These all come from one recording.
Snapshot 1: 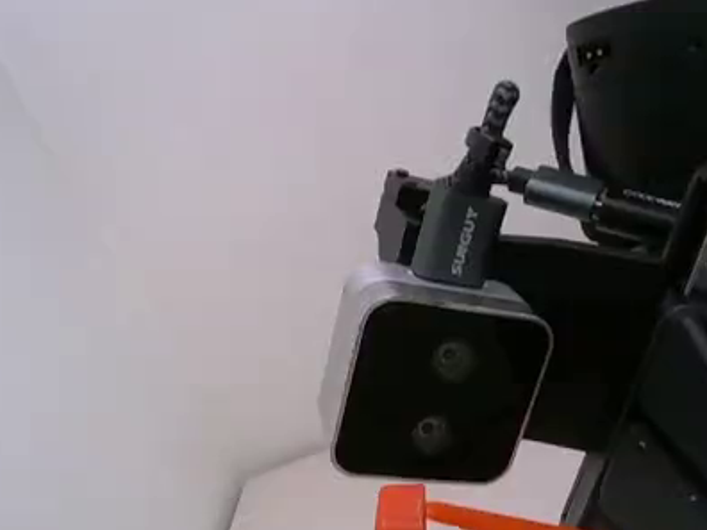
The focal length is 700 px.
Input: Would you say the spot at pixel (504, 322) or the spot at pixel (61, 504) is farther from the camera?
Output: the spot at pixel (61, 504)
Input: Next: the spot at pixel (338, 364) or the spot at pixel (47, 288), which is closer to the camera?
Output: the spot at pixel (338, 364)
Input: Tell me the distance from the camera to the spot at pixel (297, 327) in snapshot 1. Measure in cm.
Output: 97.4 cm
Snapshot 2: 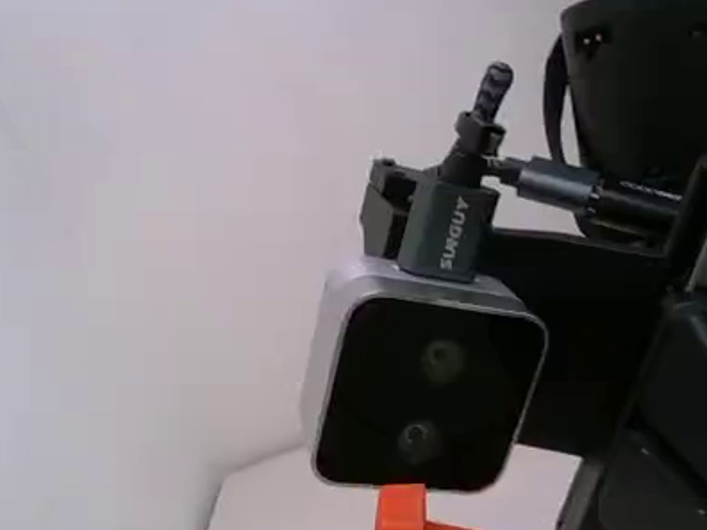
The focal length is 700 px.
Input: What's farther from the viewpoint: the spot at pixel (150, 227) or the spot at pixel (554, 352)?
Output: the spot at pixel (150, 227)
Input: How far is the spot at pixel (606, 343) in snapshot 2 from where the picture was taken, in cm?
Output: 14.6 cm
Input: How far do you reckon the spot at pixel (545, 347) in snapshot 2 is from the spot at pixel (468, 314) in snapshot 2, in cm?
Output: 1.8 cm
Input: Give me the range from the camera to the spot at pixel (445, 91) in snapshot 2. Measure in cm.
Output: 89.0 cm
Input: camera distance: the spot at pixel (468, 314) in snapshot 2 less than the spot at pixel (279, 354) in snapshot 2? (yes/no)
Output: yes
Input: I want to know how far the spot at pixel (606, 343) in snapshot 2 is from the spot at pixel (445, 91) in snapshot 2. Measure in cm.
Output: 78.2 cm
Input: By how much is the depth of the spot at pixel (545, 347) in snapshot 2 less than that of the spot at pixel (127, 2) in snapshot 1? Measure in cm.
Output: 75.1 cm
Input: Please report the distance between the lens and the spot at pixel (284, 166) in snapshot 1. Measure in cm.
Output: 92.3 cm
